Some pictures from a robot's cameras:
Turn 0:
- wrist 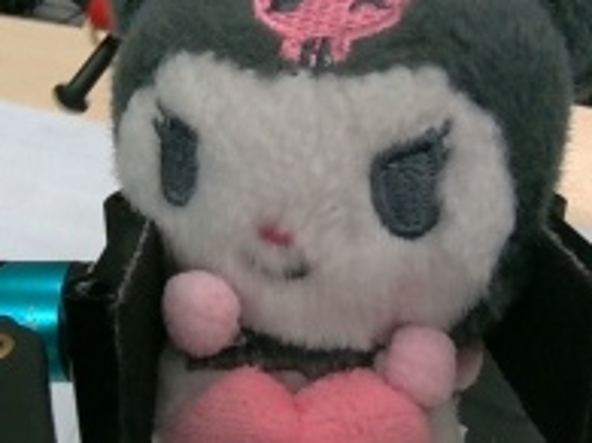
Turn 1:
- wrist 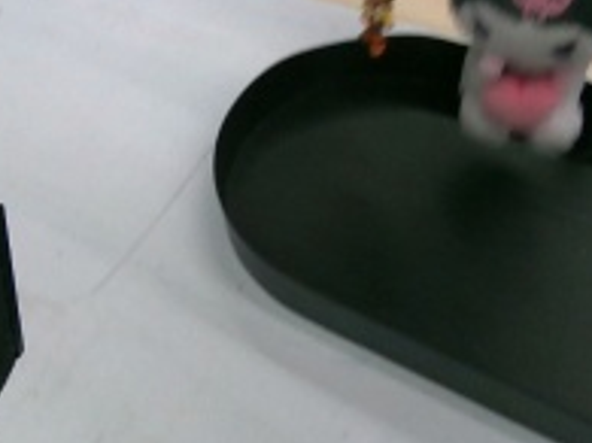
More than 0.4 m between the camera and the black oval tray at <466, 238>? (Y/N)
N.
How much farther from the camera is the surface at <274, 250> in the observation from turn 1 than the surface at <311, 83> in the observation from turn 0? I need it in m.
0.235 m.
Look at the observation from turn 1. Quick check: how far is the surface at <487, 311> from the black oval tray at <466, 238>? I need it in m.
0.036 m.
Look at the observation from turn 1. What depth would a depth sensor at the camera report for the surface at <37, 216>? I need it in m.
0.315 m.
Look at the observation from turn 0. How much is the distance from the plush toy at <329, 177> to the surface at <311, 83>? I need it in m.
0.009 m.
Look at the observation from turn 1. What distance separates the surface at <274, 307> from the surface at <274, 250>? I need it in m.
0.029 m.
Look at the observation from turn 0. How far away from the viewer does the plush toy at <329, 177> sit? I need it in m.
0.065 m.
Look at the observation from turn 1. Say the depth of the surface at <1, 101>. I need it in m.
0.363 m.
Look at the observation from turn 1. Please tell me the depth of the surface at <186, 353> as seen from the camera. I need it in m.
0.272 m.
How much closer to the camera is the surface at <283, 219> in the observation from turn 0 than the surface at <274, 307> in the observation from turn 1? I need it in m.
0.217 m.
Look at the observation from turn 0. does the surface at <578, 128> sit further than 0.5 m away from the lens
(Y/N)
N.
